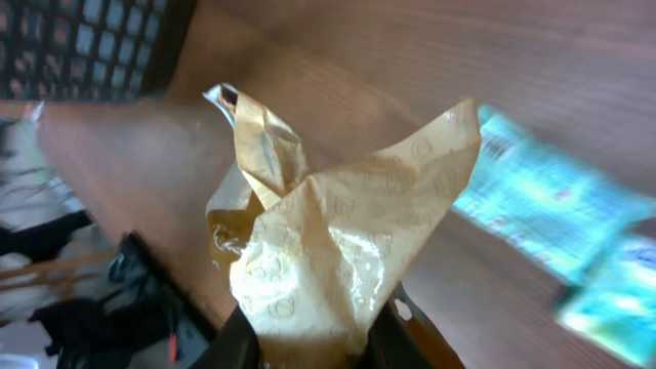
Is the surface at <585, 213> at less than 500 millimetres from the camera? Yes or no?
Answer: Yes
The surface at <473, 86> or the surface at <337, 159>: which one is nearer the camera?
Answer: I'd say the surface at <473, 86>.
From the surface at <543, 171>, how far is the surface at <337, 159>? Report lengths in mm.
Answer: About 179 millimetres, straight-line.
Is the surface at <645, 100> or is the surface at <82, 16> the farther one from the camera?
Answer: The surface at <82, 16> is more distant.
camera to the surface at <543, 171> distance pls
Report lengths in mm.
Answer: About 247 millimetres from the camera.
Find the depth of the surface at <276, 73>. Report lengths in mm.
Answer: That's 377 millimetres.
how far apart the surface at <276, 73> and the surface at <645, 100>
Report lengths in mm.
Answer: The distance is about 319 millimetres.
